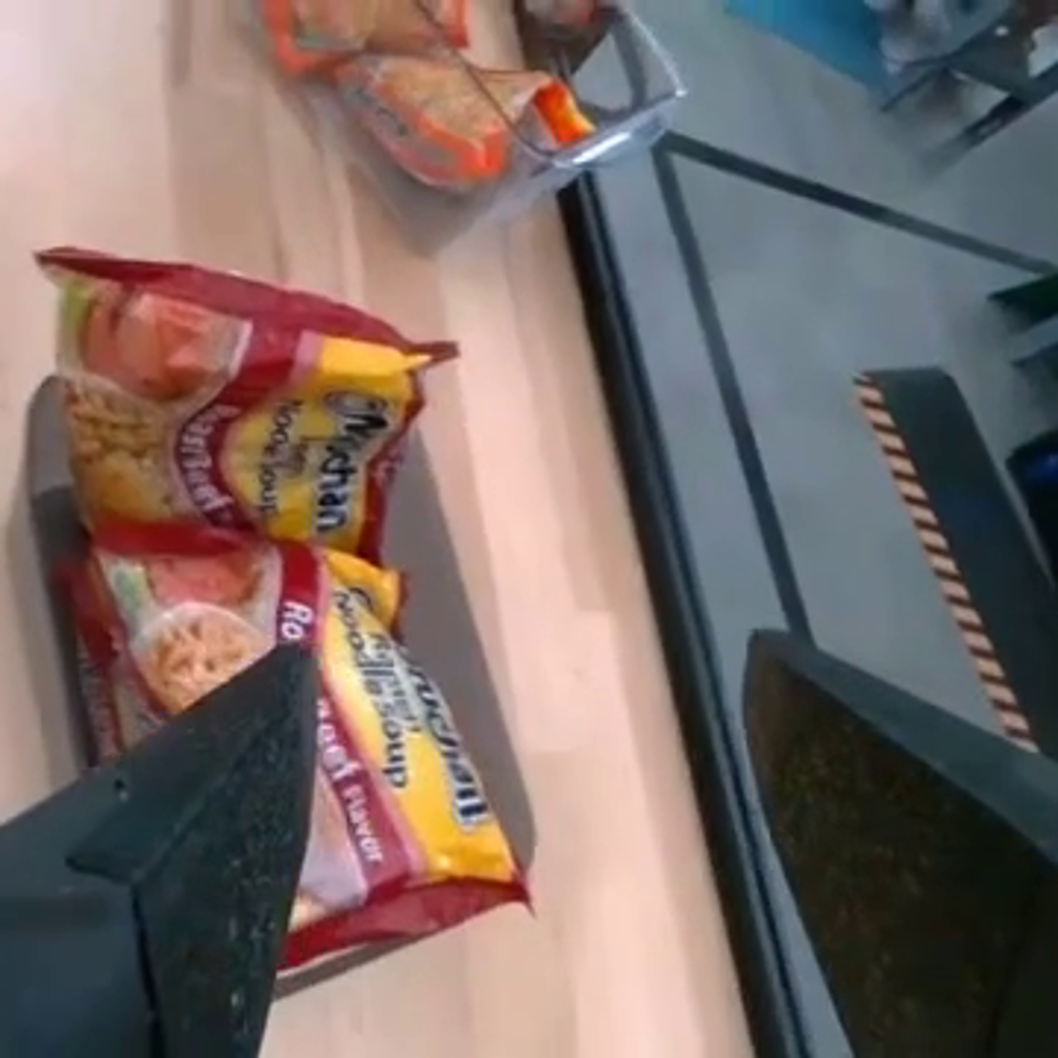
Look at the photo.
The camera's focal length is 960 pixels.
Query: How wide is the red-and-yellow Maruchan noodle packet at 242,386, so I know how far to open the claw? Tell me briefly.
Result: roughly 104 millimeters
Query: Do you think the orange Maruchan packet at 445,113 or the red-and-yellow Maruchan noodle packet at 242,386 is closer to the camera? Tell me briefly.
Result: The red-and-yellow Maruchan noodle packet, I think.
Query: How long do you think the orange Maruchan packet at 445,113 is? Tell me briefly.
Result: around 122 millimeters
